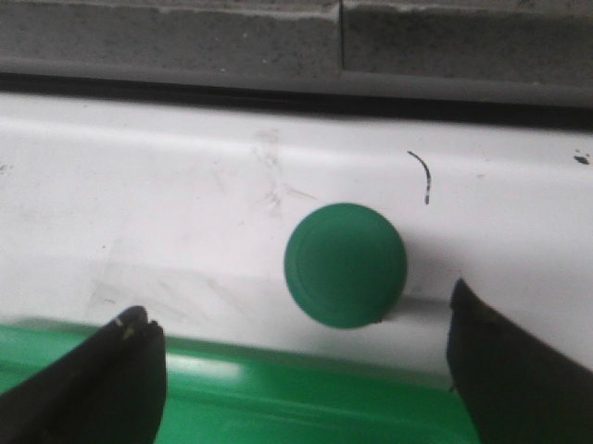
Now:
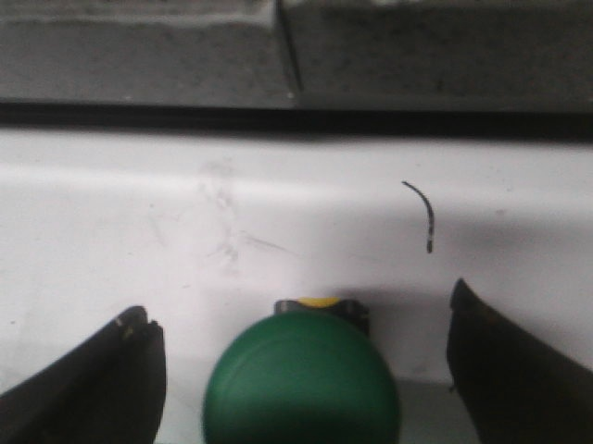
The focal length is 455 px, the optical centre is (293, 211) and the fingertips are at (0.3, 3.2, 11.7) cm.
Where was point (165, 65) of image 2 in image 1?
[260, 45]
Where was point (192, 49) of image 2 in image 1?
[282, 34]
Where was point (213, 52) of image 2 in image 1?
[296, 37]
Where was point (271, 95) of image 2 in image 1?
[324, 71]
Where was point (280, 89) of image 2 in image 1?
[331, 66]
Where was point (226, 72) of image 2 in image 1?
[300, 51]
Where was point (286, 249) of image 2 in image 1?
[318, 198]
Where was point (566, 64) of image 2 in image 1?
[514, 55]
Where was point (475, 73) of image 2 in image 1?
[458, 61]
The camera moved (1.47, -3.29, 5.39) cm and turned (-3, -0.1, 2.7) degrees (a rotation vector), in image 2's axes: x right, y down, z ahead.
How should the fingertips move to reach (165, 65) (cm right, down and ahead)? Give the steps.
In image 1: (260, 45)
Lens distortion: small
Corrected for the turn = (260, 45) rotated by (3, 0.1, -2.7) degrees = (252, 19)
Disparity in x = 252 − 165 = 87 px
Pixels from centre = 252 − 293 = -41 px
Depth = (focal length × move right − pixels from centre × move ahead) ÷ disparity = (455 × 1.47 − (-41) × 5.39) ÷ 87 = (668.85 − (-220.99)) ÷ 87 = 889.84 ÷ 87 = 10.2 cm
Right of the camera = (x − centre x) × depth ÷ focal length = (165 − 293) × 10.2 ÷ 455 = -2.9 cm
Down from the camera = (y − centre y) × depth ÷ focal length = (65 − 211) × 10.2 ÷ 455 = -3.3 cm
Offset = (right, down, depth) − fingertips = (-2.9, -3.3, 10.2) − (0.3, 3.2, 11.7) = (-3.2, -6.5, -1.5) cm
Would closing now pinch that exact spot? no
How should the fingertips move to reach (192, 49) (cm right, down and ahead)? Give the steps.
In image 1: (282, 34)
Lens distortion: small
Corrected for the turn = (282, 34) rotated by (3, 0.1, -2.7) degrees = (273, 7)
Disparity in x = 273 − 192 = 81 px
Pixels from centre = 273 − 293 = -20 px
Depth = (focal length × move right − pixels from centre × move ahead) ÷ disparity = (455 × 1.47 − (-20) × 5.39) ÷ 81 = (668.85 − (-107.8)) ÷ 81 = 776.65 ÷ 81 = 9.6 cm
Right of the camera = (x − centre x) × depth ÷ focal length = (192 − 293) × 9.6 ÷ 455 = -2.1 cm
Down from the camera = (y − centre y) × depth ÷ focal length = (49 − 211) × 9.6 ÷ 455 = -3.4 cm
Offset = (right, down, depth) − fingertips = (-2.1, -3.4, 9.6) − (0.3, 3.2, 11.7) = (-2.4, -6.6, -2.1) cm
Would closing now pinch that exact spot? no
